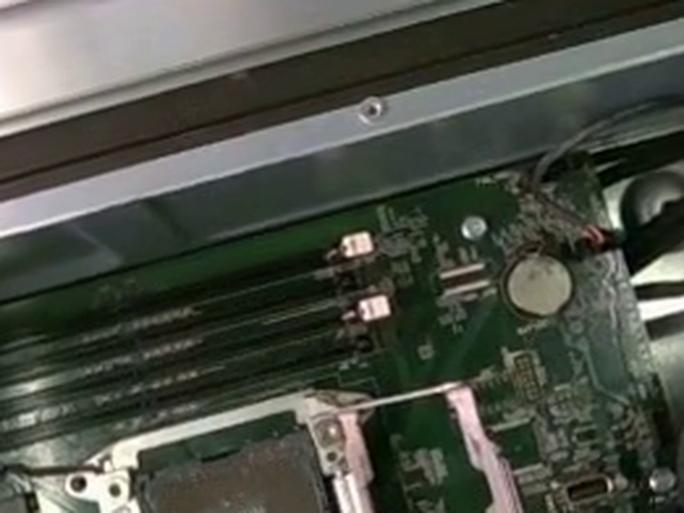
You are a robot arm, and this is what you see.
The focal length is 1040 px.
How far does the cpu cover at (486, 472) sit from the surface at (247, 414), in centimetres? 7.9 centimetres
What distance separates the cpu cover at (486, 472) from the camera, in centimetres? 33.5 centimetres
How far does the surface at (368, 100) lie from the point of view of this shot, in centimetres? 19.6 centimetres
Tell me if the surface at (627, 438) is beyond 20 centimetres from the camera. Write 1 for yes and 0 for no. 1
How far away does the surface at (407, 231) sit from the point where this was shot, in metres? 0.343 metres
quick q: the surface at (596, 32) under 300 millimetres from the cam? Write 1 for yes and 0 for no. 1
